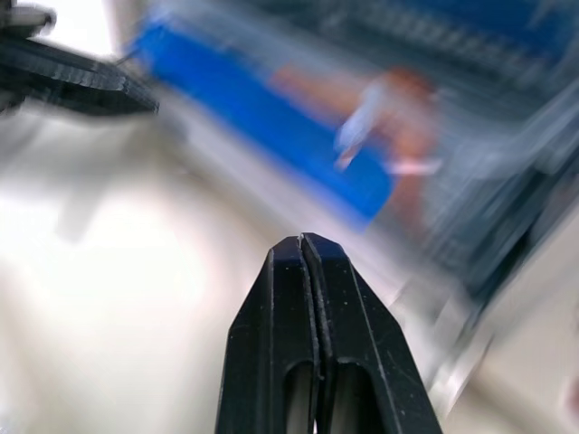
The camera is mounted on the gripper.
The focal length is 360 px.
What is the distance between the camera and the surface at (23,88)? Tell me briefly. Maybe 157mm.
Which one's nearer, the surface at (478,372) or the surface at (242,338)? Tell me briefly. Should be the surface at (242,338).
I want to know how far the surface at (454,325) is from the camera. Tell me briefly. Its depth is about 126mm.
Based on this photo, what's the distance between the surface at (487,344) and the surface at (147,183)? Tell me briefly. Looks like 192mm.
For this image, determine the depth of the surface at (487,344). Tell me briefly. It's roughly 118mm from the lens.
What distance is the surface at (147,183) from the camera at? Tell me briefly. The camera is 218mm from the surface at (147,183).
